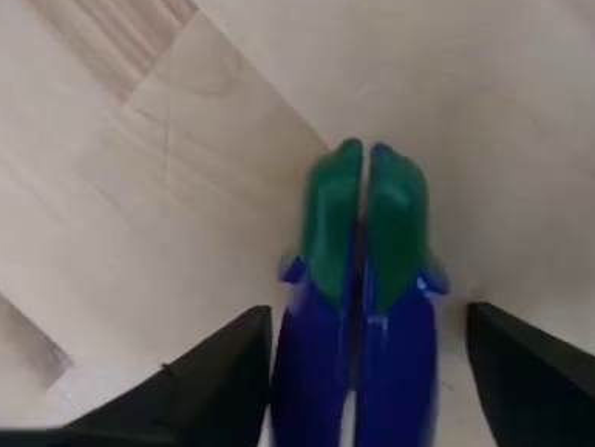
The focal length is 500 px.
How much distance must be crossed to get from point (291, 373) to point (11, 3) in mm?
89

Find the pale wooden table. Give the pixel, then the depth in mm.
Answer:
(71, 160), 111 mm

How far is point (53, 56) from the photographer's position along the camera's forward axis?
10.3 cm

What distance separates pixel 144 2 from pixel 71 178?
0.04 metres

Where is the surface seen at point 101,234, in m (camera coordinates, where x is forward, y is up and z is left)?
(0.116, -0.003, 0.045)

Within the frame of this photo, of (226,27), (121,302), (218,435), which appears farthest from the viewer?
(121,302)

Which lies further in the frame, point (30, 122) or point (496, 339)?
point (30, 122)

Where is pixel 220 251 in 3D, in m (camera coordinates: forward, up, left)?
(0.110, -0.006, 0.017)

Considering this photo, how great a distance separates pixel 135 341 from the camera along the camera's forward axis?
0.413ft

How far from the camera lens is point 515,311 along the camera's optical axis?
0.320 feet

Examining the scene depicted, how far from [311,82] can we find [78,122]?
51 mm

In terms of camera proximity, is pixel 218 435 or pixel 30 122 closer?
pixel 218 435

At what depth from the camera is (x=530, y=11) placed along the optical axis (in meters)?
0.08

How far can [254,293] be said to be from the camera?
112mm

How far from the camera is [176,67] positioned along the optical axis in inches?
3.82

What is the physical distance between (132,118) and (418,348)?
0.234 feet

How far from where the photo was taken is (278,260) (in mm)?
107

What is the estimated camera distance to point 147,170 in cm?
10.7

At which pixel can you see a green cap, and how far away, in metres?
(397, 228), 0.081 metres
